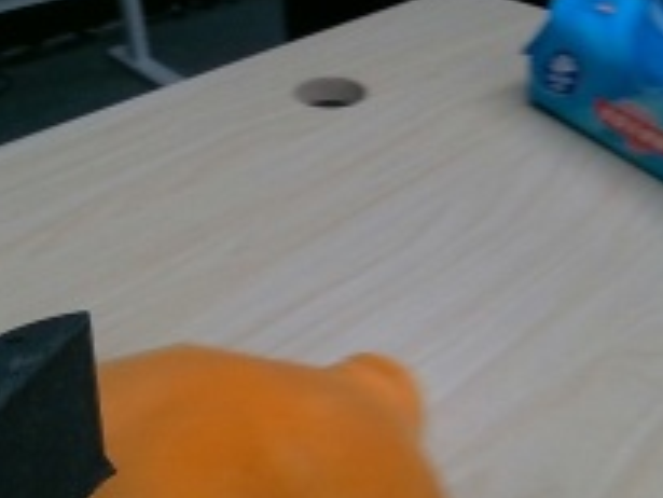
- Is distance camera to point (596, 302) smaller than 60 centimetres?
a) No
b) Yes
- b) Yes
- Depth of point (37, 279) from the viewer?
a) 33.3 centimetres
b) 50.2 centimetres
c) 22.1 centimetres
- a) 33.3 centimetres
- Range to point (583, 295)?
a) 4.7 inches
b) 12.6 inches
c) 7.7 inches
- b) 12.6 inches
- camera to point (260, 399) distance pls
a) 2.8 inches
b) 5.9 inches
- b) 5.9 inches
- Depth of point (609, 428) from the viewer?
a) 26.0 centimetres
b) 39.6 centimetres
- a) 26.0 centimetres
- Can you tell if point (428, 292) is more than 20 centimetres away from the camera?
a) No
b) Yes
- b) Yes
